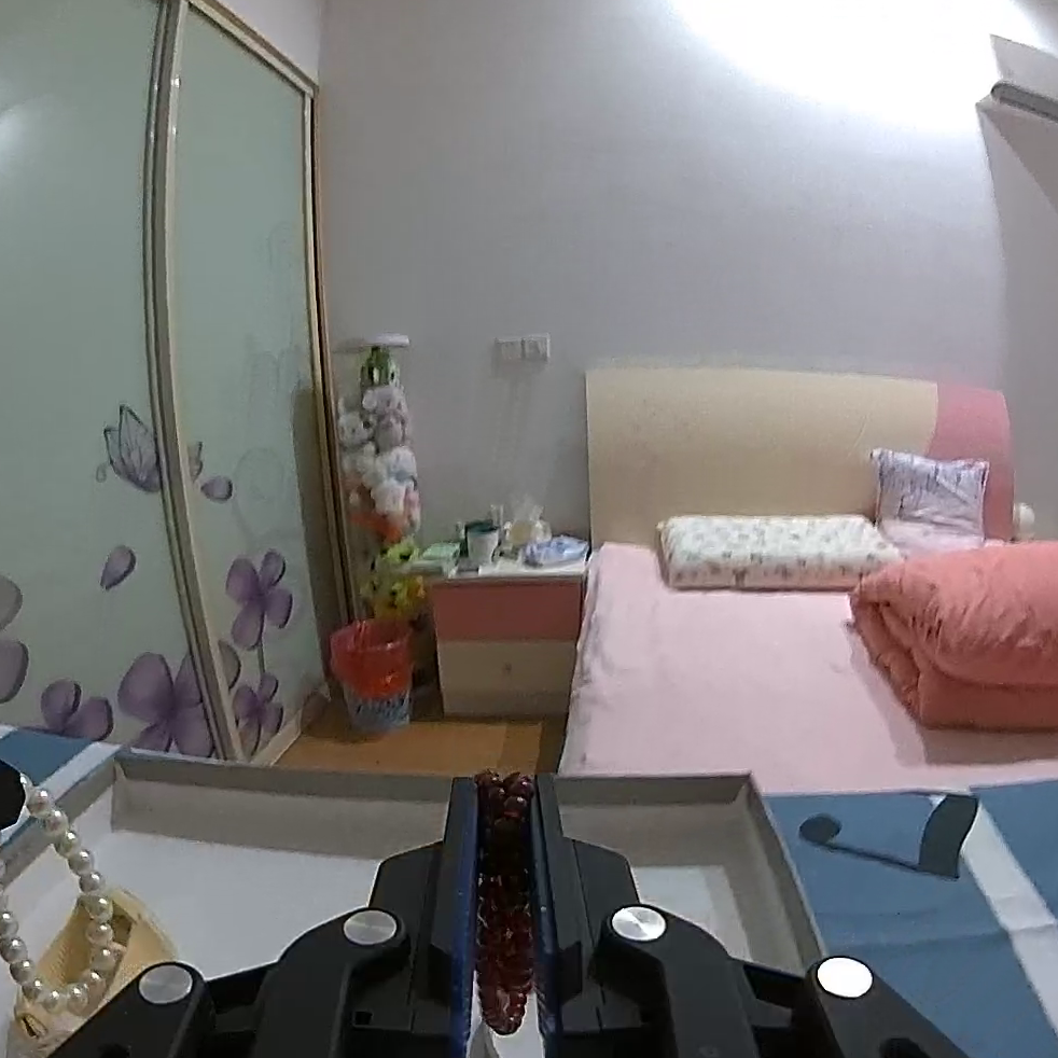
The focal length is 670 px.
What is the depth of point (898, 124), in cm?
147.2
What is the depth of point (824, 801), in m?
0.301
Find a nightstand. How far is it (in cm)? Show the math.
Position in the image: (505, 623)
Opposite edges: (505, 715), (507, 560)
Apparent size = √((507 − 505)² + (715 − 560)²) = 155 px
Actual size ≈ 46.4 cm
Depth = focal length × actual size / apparent size = 670 × 46.4 / 155 = 200.6 cm
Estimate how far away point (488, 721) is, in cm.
200.5
